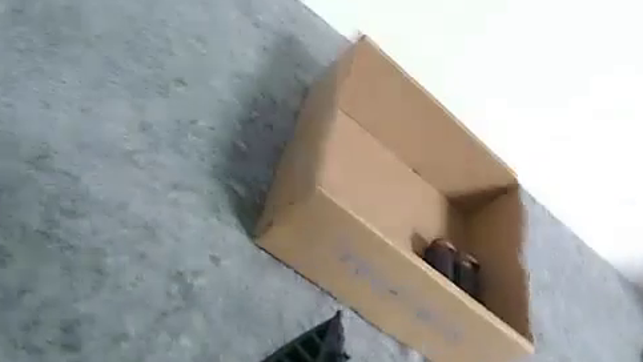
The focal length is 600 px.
[INFO] the cardboard box z distance from camera (centimetres): 26.3
[INFO] the cardboard box physical width (centimetres): 16.5
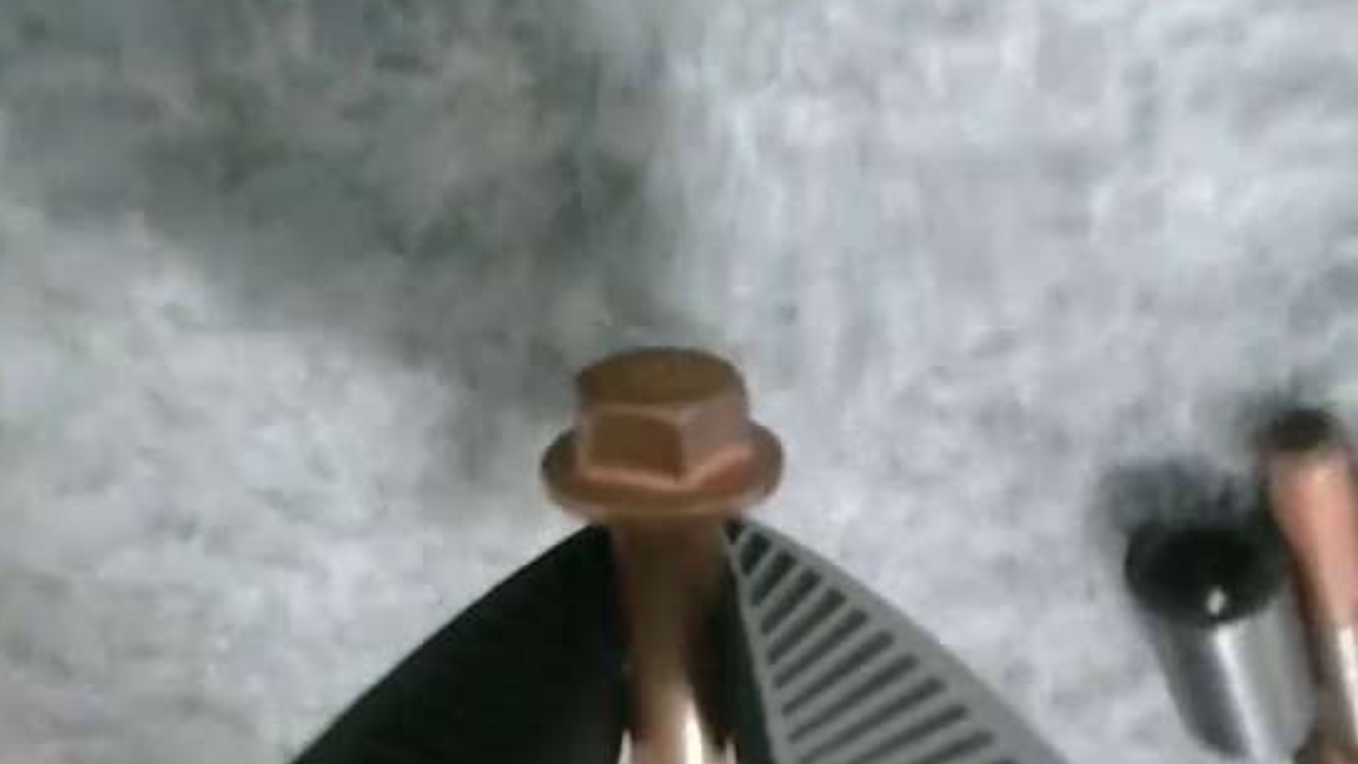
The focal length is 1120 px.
[INFO] the black sleeve z distance from camera (centimetres): 12.7
[INFO] the black sleeve physical width (centimetres): 1.7
